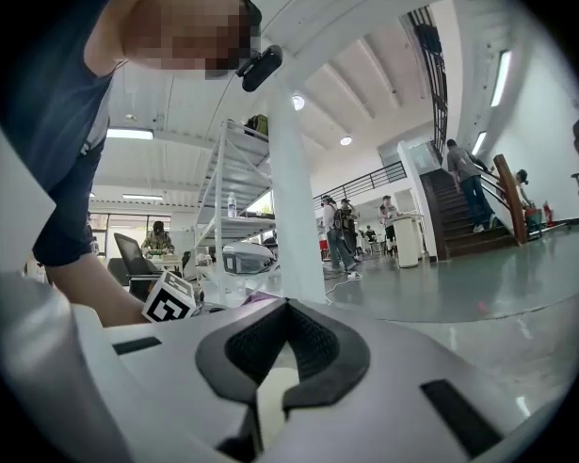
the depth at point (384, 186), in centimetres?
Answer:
About 523.4 cm
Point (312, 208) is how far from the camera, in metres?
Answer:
About 1.111 m
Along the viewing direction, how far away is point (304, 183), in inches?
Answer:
About 43.8 in
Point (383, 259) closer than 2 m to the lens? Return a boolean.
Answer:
False
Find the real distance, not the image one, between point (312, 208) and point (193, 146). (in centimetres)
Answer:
About 248.6 cm
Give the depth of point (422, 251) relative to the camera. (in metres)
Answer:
About 2.450 m
